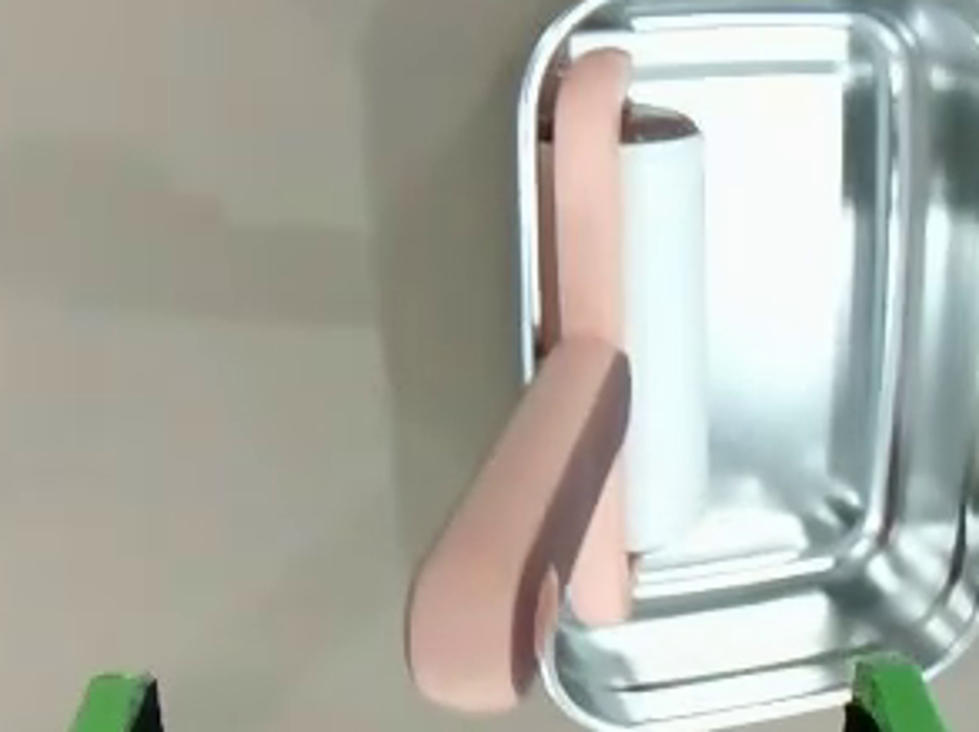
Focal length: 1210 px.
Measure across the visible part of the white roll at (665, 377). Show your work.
Actual size ≈ 10.3 cm
Endpoints: (662, 111), (667, 542)
Apparent size = √((667 - 662)² + (542 - 111)²) = 431 px
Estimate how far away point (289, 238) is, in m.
0.299
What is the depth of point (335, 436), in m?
0.318
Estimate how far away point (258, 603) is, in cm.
33.0
